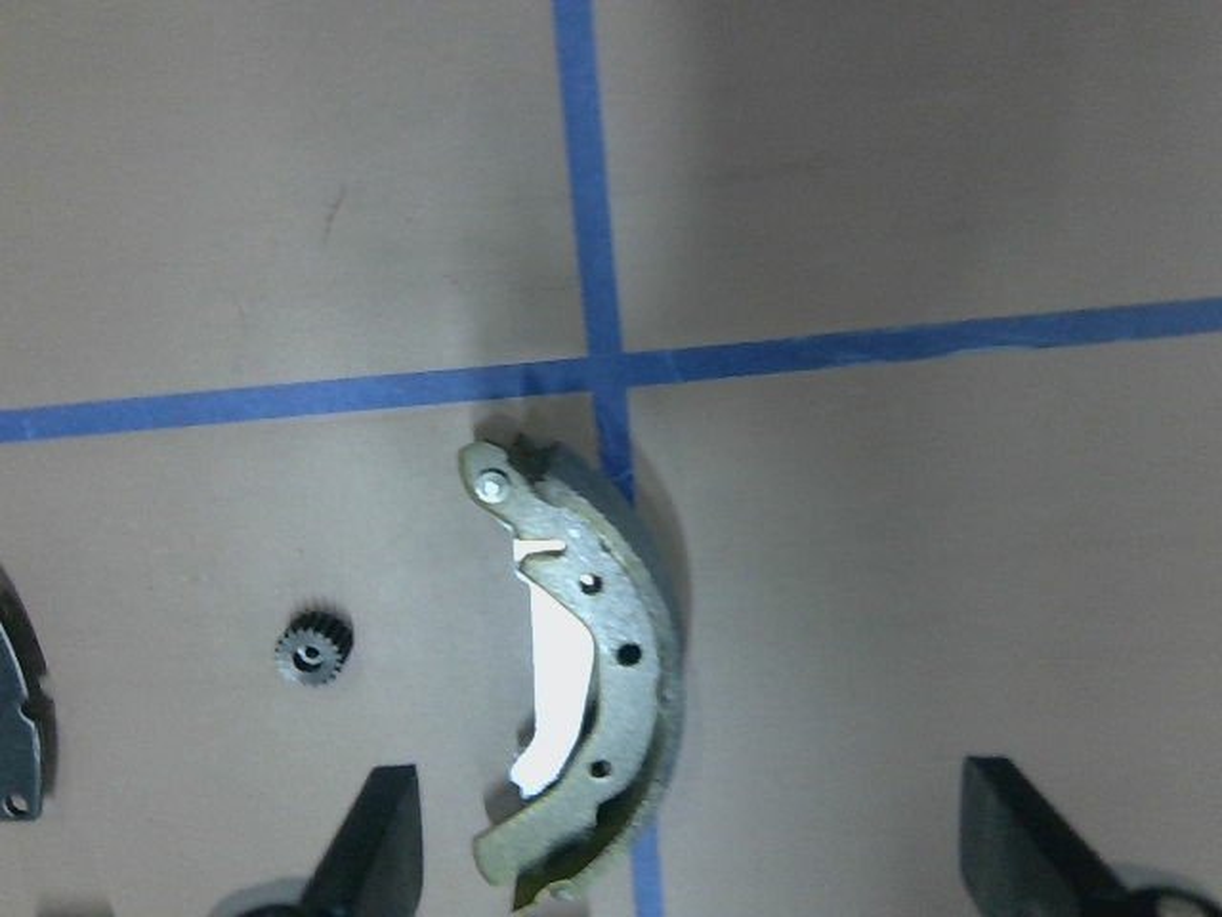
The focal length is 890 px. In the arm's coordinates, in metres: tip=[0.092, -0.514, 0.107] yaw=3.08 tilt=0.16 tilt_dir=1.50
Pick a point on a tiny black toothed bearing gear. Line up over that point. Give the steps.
Tiny black toothed bearing gear: at (316, 640)
Where the gripper would land: (661, 568)
Error right in the picture ≈ -0.106 m
Error up in the picture ≈ -0.026 m
Picture right, in the arm's axes = (cos(yaw), sin(yaw)) = (cos(3.08), sin(3.08)) = (-0.998, 0.062)
Picture up, in the arm's axes = (-sin(yaw), cos(yaw)) = (-0.062, -0.998)
Move = error right · picture right + error up · picture up = -0.106 · (-0.998, 0.062) + (-0.026) · (-0.062, -0.998) = (0.107, 0.019) m
Goal = tip + move = (0.092, -0.514) + (0.107, 0.019) = (0.199, -0.495) m
Distance to move = √(0.107² + 0.019²) = 0.109 m
Lined up before moving (within 0.02 m)? 0.109 ≥ 0.02, so no
